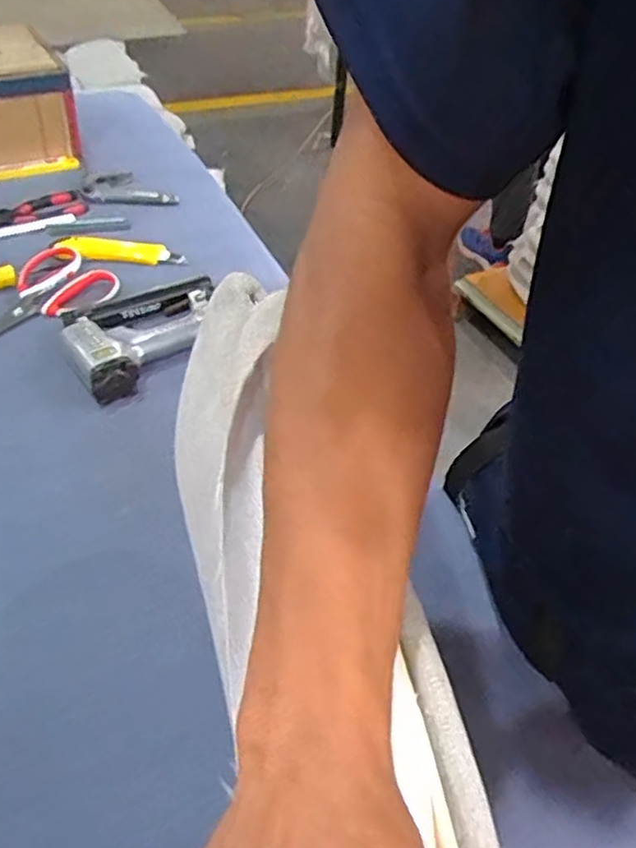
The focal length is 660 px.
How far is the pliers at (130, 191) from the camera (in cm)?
92.9
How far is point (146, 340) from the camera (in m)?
0.69
